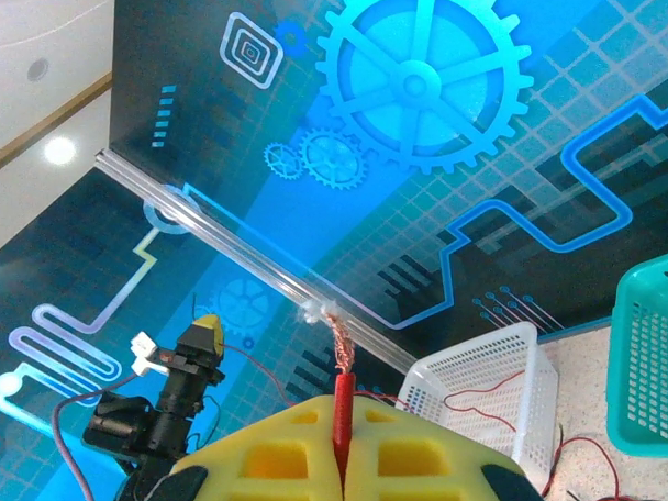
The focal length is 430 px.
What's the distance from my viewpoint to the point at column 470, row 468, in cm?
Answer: Roughly 6.1 cm
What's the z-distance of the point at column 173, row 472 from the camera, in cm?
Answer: Roughly 6.2 cm
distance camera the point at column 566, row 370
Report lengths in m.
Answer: Roughly 0.706 m
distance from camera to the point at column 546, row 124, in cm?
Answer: Roughly 53.5 cm
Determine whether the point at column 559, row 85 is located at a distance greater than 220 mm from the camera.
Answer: Yes
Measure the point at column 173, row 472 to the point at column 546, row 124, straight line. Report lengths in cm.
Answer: Roughly 58.6 cm
